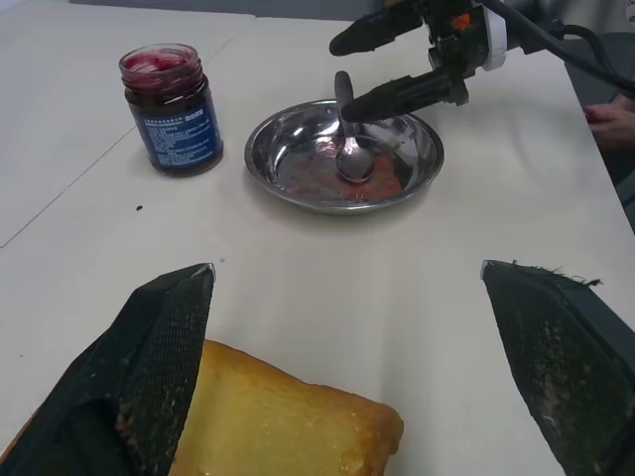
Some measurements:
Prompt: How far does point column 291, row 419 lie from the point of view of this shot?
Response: I'd estimate 15.2 cm.

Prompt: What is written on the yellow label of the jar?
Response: The label is blue, not yellow

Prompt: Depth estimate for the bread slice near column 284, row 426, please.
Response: About 15.0 cm.

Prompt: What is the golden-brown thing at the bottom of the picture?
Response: A piece of bread

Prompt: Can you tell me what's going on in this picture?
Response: A robot gripper is near a piece of bread on a white table, while another black gripper is by a spoon in a shiny metal dish next to an open jar of dark red spread.

